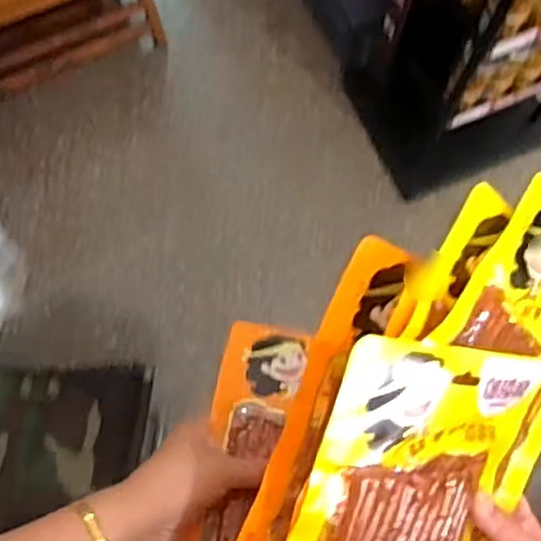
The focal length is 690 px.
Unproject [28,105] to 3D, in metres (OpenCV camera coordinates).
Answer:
(-0.545, -0.372, 1.543)

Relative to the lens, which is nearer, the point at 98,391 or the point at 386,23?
the point at 98,391

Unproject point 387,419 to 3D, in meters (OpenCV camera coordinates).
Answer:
(0.060, 0.077, 0.358)

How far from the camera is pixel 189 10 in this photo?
5.242 ft

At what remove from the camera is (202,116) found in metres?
1.59

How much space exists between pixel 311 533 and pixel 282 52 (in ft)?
4.58

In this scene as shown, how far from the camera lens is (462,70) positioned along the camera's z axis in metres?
1.21

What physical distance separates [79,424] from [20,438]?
3.67 inches

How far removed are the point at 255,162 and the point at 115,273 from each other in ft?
1.31

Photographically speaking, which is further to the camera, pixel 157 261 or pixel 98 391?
pixel 157 261

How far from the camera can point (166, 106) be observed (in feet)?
5.20

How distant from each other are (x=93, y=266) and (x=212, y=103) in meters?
0.47

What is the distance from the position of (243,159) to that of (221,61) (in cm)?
24.3

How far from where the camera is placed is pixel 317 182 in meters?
1.54

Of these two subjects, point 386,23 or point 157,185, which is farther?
point 157,185

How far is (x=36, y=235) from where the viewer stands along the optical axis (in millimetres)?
1422

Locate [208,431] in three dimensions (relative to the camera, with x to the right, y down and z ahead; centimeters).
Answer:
(-4.6, 11.9, 50.5)

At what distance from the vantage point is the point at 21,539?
39.7 cm

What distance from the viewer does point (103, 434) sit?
3.651ft

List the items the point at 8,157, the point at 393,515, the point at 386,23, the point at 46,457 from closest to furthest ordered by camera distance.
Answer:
the point at 393,515
the point at 46,457
the point at 386,23
the point at 8,157

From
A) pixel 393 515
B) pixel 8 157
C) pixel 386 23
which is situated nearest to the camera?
pixel 393 515

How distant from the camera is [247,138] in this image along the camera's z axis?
1588mm

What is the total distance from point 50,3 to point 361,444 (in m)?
1.22
